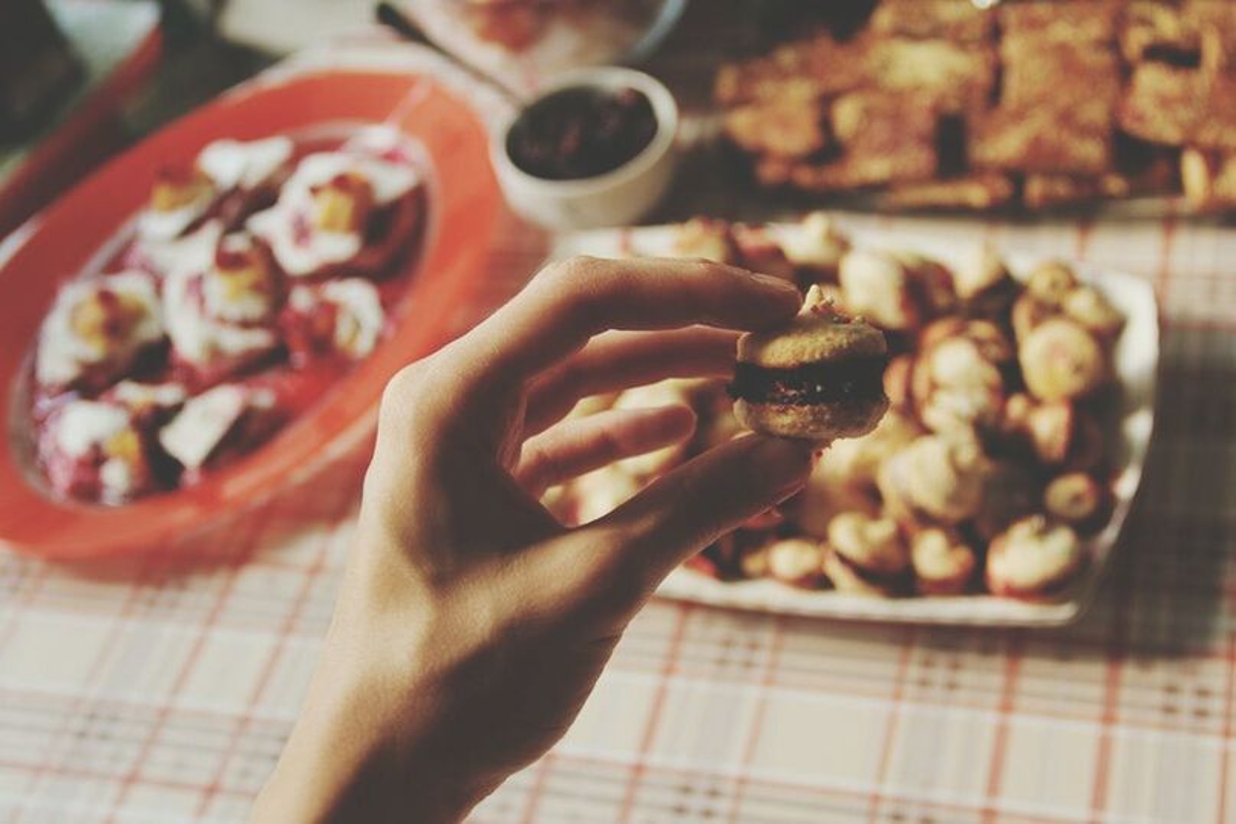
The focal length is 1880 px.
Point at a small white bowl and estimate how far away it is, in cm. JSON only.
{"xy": [608, 186], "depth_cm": 81.4}
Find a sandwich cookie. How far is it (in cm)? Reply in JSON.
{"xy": [812, 376], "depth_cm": 53.4}
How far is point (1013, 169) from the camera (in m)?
0.767
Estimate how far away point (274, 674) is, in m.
0.749
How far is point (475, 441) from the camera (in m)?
0.524
